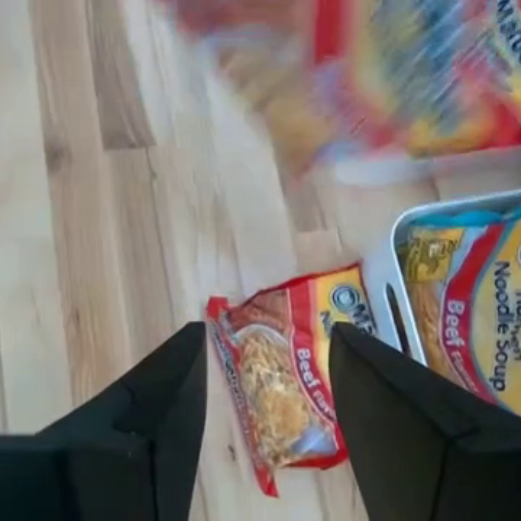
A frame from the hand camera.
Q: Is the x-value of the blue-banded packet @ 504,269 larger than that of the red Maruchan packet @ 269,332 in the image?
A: yes
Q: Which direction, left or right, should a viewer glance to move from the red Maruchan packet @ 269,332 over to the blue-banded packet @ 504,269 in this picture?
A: right
